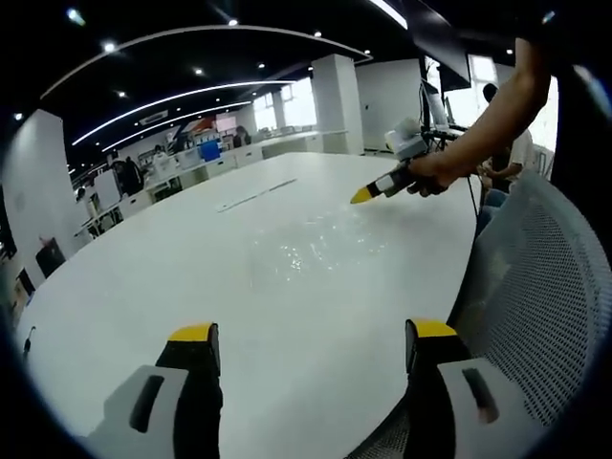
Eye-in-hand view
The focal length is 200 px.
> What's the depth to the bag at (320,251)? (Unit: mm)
331
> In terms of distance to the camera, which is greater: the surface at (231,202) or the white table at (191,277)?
surface at (231,202)
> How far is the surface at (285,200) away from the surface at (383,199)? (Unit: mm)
262
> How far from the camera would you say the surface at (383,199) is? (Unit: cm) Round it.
47
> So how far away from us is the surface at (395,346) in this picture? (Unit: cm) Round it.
17
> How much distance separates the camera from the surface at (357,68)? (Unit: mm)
3645
